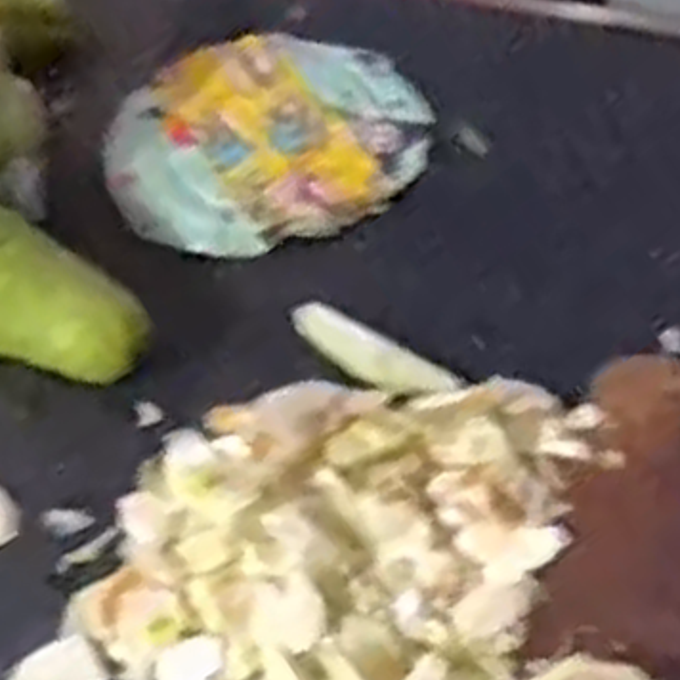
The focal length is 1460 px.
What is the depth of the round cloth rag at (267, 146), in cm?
99.5
